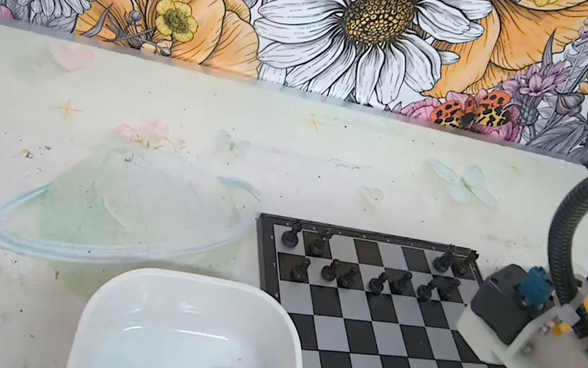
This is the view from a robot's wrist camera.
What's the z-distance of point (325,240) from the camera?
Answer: I'd say 49.5 centimeters.
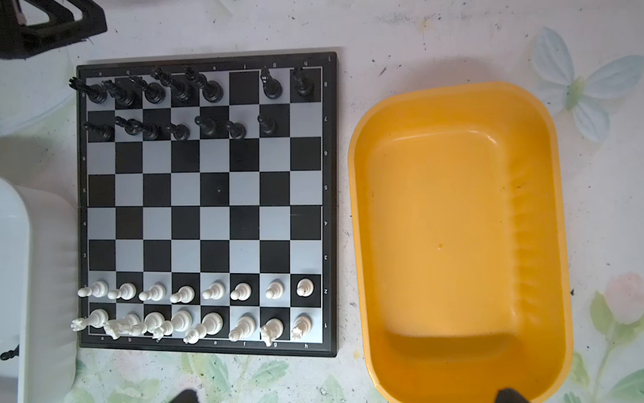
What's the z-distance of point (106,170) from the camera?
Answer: I'd say 34.7 centimeters.
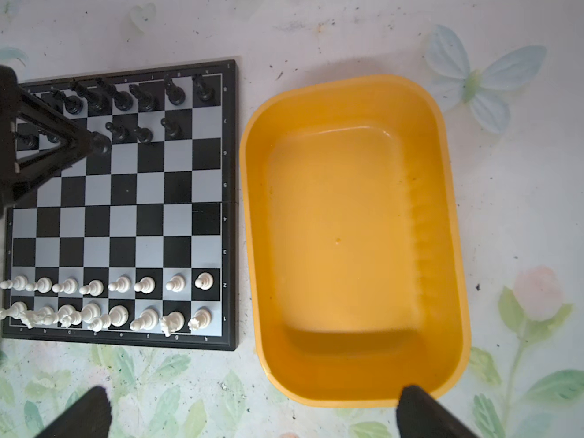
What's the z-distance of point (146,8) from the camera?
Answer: I'd say 34.4 centimeters.
